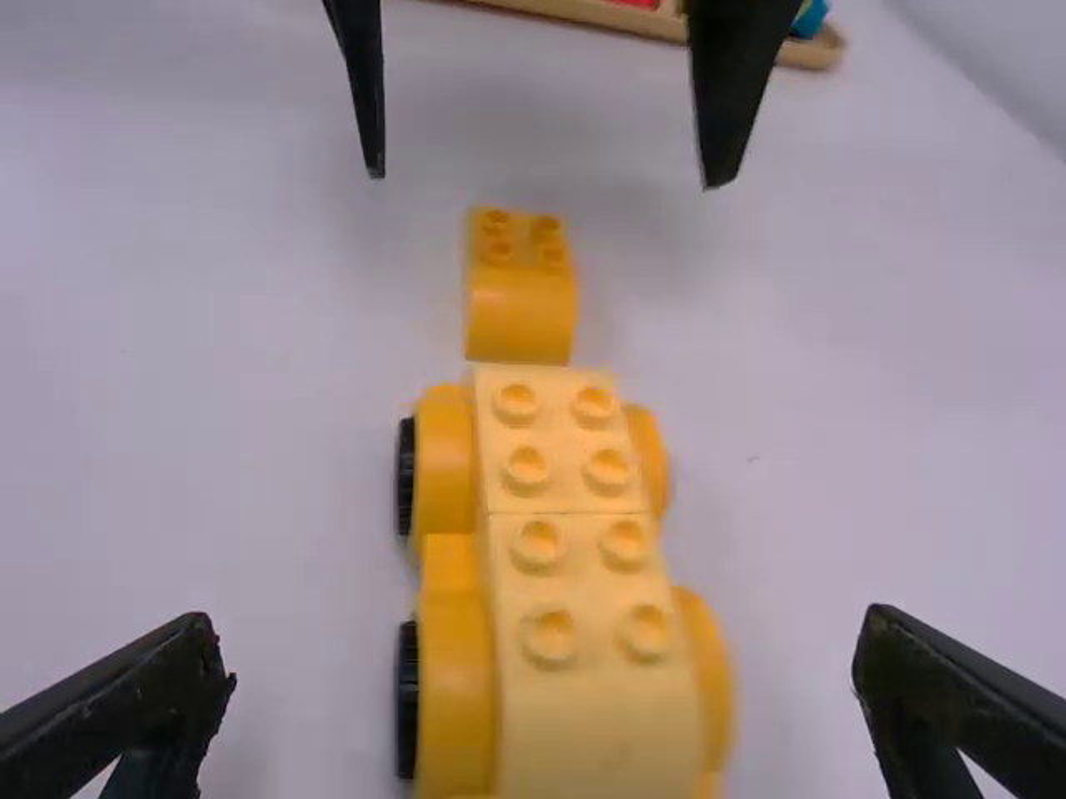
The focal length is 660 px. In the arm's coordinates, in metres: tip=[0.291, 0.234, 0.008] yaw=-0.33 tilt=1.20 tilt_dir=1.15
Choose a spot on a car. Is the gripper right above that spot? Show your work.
Car: at (575, 651)
Where the gripper would land: (528, 665)
Offset right in the picture ≈ 0.008 m
Offset up in the picture ≈ 0.003 m
Picture right, in the arm's axes = (cos(yaw), sin(yaw)) = (cos(-0.33), sin(-0.33)) = (0.946, -0.324)
Picture up, in the arm's axes = (-sin(yaw), cos(yaw)) = (0.324, 0.946)
Move = offset right × picture right + offset up × picture up = 0.008 × (0.946, -0.324) + 0.003 × (0.324, 0.946) = (0.009, 0.000) m
Target = tip + move = (0.291, 0.234) + (0.009, 0.000) = (0.300, 0.234) m
Distance to move = √(0.009² + 0.000²) = 0.009 m
Lined up (within 0.02 m)? 0.009 < 0.02, so yes
